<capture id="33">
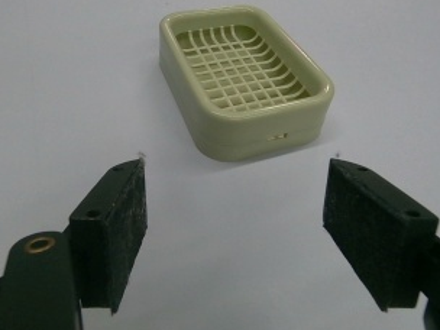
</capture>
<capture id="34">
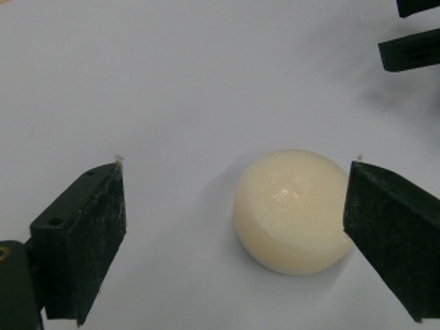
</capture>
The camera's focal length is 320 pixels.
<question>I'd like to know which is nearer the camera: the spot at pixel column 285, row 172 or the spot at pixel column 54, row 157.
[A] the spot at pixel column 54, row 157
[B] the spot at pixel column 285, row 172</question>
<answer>[B] the spot at pixel column 285, row 172</answer>
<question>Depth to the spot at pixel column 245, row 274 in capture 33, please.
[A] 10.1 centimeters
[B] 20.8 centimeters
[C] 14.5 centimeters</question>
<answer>[C] 14.5 centimeters</answer>
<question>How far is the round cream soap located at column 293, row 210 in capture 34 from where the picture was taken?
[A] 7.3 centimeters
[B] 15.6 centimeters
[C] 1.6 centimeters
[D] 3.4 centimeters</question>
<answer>[B] 15.6 centimeters</answer>
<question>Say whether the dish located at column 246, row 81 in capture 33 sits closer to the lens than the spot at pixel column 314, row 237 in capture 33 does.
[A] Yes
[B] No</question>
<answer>[B] No</answer>
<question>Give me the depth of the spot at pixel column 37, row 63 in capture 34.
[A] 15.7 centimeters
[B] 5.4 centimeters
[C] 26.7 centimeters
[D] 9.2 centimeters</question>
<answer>[C] 26.7 centimeters</answer>
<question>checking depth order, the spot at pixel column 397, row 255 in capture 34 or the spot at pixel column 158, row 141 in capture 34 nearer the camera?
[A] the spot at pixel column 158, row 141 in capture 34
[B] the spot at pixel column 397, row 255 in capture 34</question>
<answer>[B] the spot at pixel column 397, row 255 in capture 34</answer>
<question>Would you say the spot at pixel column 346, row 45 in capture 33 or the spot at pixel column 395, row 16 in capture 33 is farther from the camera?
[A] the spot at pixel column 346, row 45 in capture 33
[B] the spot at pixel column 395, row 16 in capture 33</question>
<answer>[B] the spot at pixel column 395, row 16 in capture 33</answer>
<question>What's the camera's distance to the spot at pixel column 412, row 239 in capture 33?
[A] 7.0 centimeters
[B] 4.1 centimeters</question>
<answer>[A] 7.0 centimeters</answer>
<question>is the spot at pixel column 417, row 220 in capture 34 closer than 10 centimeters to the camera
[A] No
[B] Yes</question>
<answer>[B] Yes</answer>
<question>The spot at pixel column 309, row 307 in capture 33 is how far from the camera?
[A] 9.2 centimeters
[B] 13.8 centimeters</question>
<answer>[B] 13.8 centimeters</answer>
